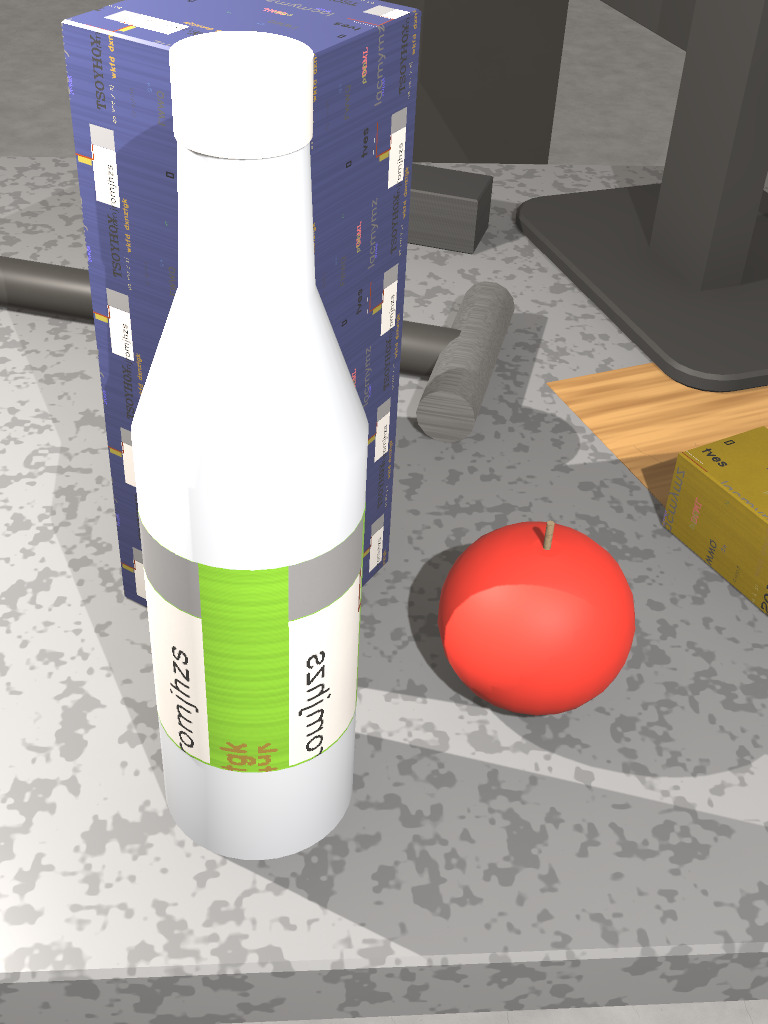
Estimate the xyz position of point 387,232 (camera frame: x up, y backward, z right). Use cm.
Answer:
(8.9, -39.2, 0.1)

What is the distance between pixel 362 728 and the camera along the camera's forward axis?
1.377ft

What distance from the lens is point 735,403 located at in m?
0.59

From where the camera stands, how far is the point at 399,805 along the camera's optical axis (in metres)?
0.39

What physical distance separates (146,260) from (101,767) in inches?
6.39

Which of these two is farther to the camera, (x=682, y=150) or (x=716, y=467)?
(x=682, y=150)

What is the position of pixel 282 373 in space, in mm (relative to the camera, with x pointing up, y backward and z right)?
(32, -285, -23)

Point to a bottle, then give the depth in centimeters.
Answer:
[250,471], 29.0 centimeters

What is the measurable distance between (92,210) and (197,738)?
0.16 m

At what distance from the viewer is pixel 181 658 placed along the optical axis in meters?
0.33

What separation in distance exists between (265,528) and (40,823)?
147mm

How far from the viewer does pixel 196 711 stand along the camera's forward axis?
34.1 centimetres

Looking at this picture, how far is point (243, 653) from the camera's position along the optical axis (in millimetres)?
323

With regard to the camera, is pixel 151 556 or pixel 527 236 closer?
pixel 151 556

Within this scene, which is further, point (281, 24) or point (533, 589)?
point (533, 589)

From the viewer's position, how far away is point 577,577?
15.58 inches

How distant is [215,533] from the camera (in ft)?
0.98

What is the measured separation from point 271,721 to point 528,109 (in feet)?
4.90
